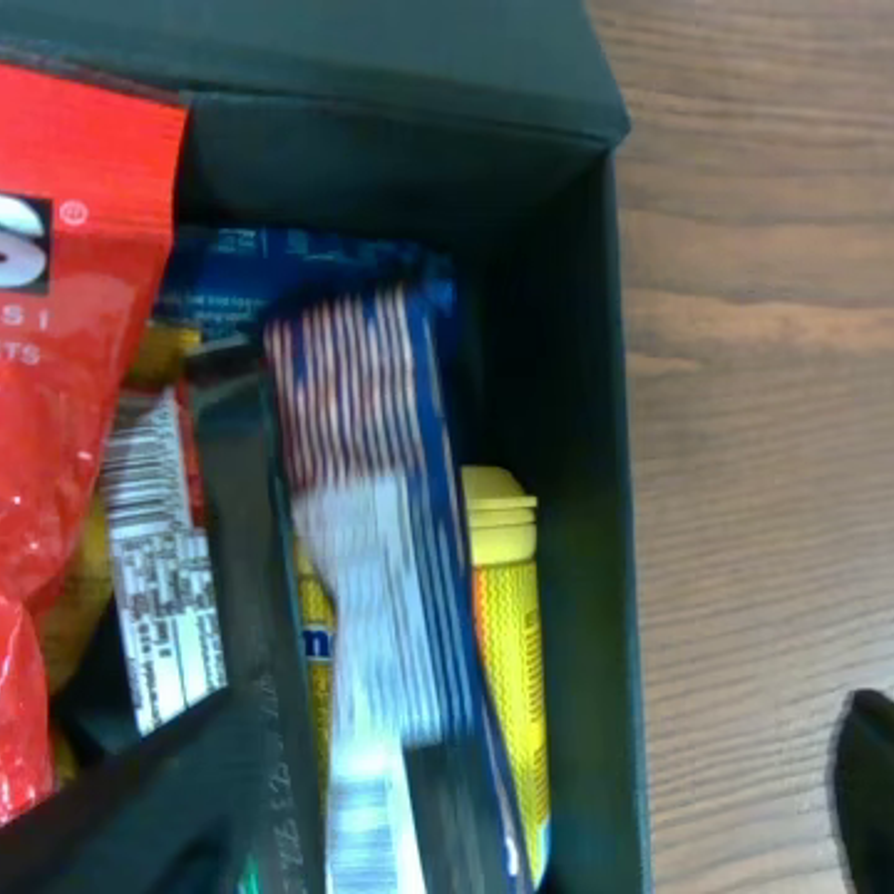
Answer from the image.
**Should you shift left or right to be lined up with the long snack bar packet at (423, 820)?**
Left

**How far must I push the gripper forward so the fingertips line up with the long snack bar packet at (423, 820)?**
3.2cm

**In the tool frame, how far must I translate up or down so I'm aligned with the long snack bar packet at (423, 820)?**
Down 5.5cm

